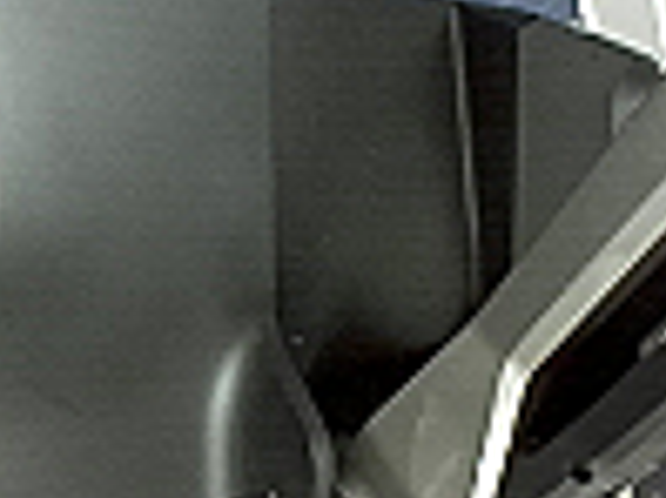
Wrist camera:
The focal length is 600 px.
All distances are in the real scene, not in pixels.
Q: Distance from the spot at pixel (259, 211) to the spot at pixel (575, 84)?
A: 0.277 metres
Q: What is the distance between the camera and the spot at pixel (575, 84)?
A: 0.442 metres
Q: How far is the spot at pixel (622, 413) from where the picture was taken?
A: 0.203 metres
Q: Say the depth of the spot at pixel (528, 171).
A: 0.414 metres
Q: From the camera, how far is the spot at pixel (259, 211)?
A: 0.294 metres
